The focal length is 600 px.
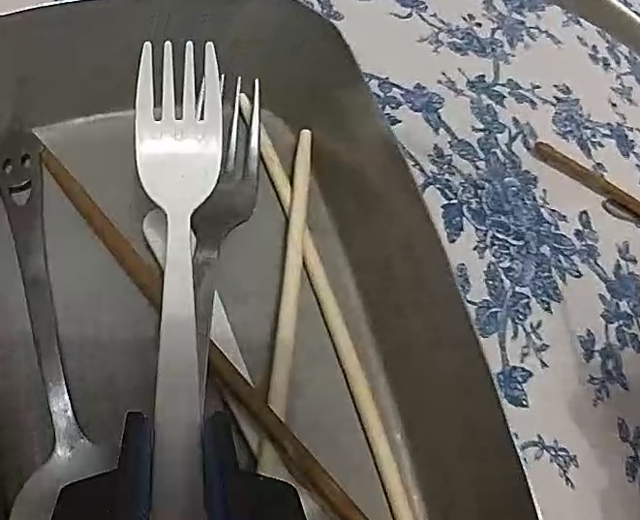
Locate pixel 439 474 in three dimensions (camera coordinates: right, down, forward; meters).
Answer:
(0.036, 0.059, 0.159)

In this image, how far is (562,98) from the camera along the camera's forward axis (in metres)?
0.28

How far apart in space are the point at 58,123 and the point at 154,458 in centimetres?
13.2

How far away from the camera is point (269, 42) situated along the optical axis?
194mm

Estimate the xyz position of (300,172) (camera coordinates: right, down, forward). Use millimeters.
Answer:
(-6, -29, 201)

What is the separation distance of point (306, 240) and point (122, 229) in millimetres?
60

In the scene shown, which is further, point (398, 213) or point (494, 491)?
point (398, 213)

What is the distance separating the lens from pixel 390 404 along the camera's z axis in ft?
0.59

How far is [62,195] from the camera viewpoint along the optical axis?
0.605 ft

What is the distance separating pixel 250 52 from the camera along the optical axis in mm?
197

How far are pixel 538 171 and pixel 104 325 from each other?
19.3 centimetres

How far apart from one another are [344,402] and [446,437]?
0.04m

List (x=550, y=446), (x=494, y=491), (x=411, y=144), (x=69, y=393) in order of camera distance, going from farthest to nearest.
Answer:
(x=411, y=144) → (x=550, y=446) → (x=69, y=393) → (x=494, y=491)

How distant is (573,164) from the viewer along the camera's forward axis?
0.25 m

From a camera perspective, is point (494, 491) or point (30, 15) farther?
point (30, 15)

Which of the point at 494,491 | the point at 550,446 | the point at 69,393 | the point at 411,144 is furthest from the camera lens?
the point at 411,144

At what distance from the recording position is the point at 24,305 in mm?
163

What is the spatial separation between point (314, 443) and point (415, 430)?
0.099ft

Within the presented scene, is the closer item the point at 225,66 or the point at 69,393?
the point at 69,393

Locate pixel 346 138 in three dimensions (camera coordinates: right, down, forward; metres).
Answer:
(0.009, -0.038, 0.189)

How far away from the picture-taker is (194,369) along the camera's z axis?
133 mm

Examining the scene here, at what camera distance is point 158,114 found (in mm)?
167

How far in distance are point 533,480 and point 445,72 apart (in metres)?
0.18
